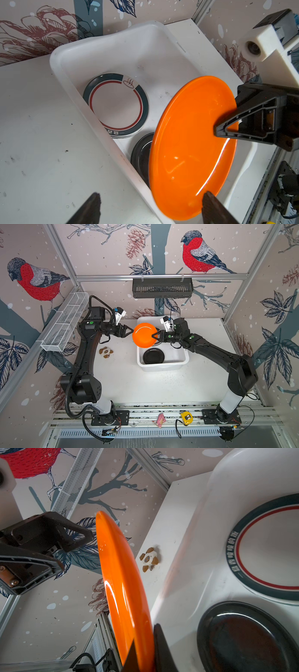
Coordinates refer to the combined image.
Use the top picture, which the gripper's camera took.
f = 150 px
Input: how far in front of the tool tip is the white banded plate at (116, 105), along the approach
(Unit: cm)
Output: 32 centimeters
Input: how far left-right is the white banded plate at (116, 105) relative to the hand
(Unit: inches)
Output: left: 4 inches
